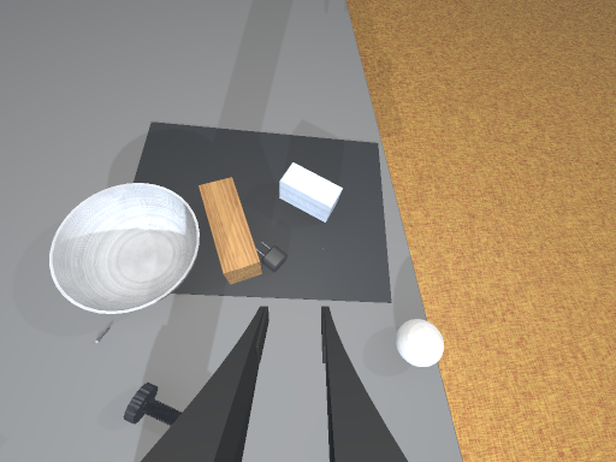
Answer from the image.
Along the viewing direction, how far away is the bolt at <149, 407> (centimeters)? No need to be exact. 31 cm.
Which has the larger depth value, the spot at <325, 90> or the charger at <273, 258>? The spot at <325, 90>.
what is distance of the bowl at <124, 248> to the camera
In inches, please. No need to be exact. 15 in.
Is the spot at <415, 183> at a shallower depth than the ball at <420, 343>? Nope.
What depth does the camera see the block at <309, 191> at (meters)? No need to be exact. 0.40 m.
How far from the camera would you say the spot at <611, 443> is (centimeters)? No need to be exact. 93 cm.
